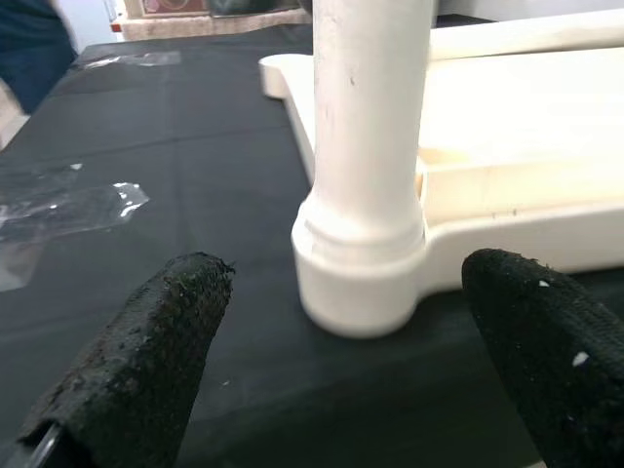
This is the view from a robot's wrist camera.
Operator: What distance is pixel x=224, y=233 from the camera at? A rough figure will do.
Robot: About 0.23m
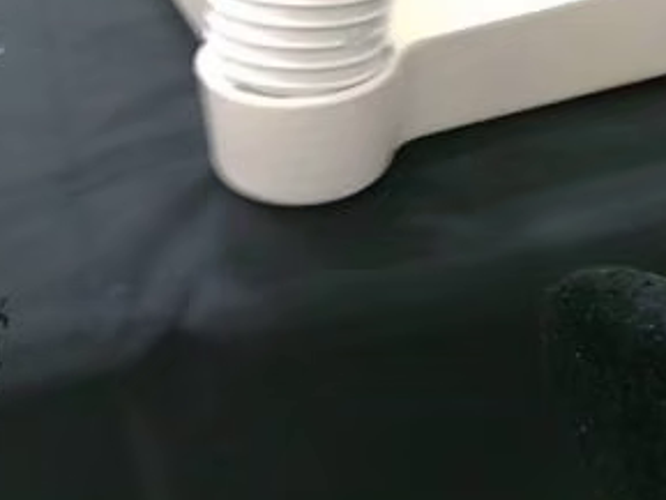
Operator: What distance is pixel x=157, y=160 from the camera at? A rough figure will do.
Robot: About 0.30m
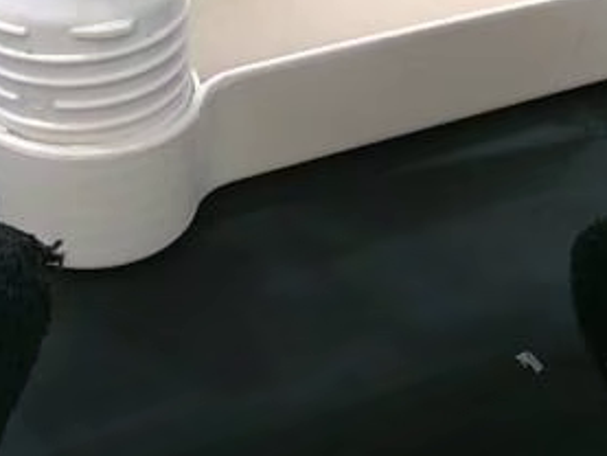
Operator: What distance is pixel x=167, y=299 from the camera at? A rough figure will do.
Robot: About 0.21m
